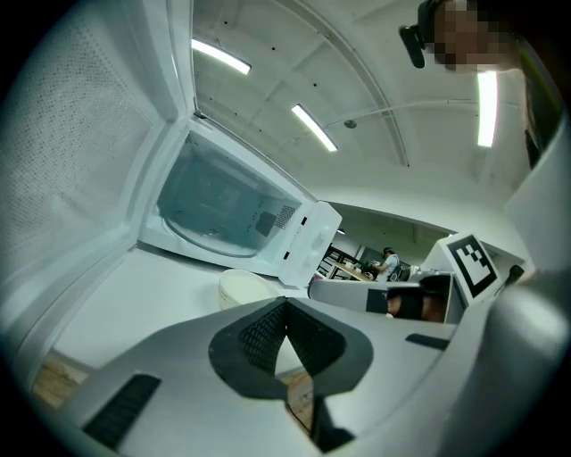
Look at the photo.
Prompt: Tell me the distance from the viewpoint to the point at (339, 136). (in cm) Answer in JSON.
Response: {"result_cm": 278}

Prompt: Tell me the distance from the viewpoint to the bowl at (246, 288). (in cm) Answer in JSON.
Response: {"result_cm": 21}

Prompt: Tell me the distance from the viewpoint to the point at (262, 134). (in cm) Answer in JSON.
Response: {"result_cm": 418}

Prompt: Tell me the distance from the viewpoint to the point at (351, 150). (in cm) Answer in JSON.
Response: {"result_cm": 296}

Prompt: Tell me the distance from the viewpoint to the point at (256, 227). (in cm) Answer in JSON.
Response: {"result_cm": 47}

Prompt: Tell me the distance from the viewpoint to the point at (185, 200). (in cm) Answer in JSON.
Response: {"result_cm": 38}

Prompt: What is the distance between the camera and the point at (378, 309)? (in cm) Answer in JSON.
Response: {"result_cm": 9}

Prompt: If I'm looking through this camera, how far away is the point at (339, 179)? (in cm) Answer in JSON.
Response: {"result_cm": 351}

